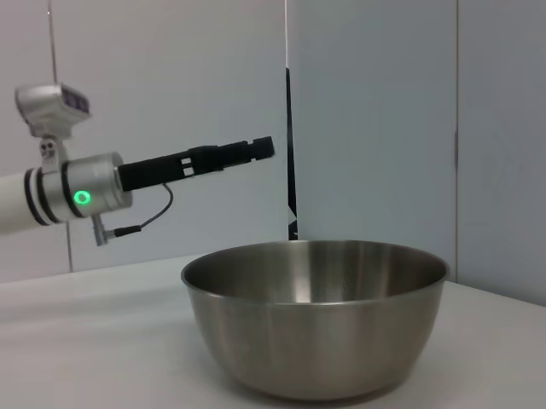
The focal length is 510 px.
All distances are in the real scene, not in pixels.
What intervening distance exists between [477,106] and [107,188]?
464mm

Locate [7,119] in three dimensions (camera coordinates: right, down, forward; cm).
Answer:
(-41.6, -13.2, 80.0)

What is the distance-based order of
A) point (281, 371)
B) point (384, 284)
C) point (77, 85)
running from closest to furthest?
point (281, 371), point (384, 284), point (77, 85)

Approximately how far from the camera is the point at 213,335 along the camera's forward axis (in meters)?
0.417

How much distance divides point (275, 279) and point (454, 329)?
0.201 metres

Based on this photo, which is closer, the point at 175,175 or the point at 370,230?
the point at 175,175

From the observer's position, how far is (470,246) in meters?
0.712

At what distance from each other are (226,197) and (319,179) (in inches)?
7.17

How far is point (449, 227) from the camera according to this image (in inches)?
29.00

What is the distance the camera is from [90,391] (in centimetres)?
46.2

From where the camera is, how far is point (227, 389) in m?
0.454

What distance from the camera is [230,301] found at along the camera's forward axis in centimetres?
38.9

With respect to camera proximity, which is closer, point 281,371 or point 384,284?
point 281,371

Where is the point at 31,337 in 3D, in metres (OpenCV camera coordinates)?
(-0.282, 0.151, 0.594)

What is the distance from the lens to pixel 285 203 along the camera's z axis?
3.472ft

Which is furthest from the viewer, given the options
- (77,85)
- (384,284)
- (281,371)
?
(77,85)

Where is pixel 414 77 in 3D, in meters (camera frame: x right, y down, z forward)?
(0.196, -0.187, 0.752)

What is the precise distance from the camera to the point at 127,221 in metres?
0.912

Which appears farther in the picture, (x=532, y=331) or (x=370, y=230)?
(x=370, y=230)

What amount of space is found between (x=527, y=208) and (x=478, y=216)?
0.239ft

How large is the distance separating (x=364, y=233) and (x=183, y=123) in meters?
0.377

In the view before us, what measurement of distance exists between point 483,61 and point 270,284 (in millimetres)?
386

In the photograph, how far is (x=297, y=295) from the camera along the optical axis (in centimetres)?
57.5
